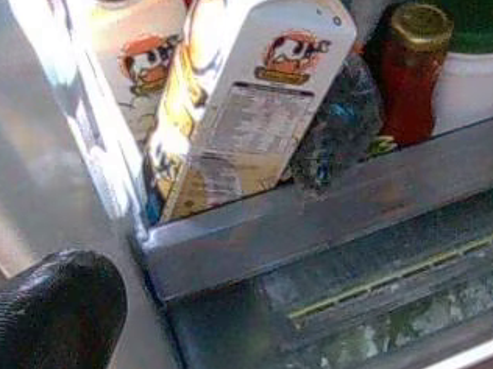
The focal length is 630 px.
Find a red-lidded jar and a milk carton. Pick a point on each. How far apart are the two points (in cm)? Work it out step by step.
Red-lidded jar: at (414, 53), depth ~ 37.6 cm
Milk carton: at (269, 30), depth ~ 31.0 cm
Gap across the image ~ 8.7 cm
Depth gap = 37.6 - 31.0 = 6.6 cm
Total distance = sqrt(gap across the image**2 + depth gap**2) = sqrt(8.7**2 + 6.6**2) = 10.9 cm
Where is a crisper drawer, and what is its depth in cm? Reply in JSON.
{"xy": [358, 344], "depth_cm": 48.0}
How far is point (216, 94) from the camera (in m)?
0.334
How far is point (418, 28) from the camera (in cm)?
37.0
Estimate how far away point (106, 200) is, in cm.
36.1
